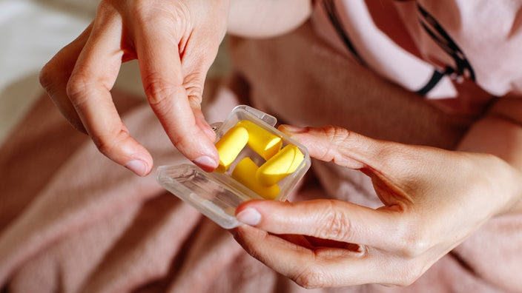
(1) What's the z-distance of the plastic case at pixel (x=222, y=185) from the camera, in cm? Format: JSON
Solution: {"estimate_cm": 28.4}
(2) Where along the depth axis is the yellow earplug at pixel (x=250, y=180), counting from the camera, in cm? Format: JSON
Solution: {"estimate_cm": 28.5}
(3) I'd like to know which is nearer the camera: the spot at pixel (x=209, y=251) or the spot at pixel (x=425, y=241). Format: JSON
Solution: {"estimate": "spot at pixel (x=425, y=241)"}
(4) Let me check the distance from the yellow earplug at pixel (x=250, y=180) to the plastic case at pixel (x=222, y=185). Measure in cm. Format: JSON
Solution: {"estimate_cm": 1.3}
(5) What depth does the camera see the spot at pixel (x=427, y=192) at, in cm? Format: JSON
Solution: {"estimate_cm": 28.2}
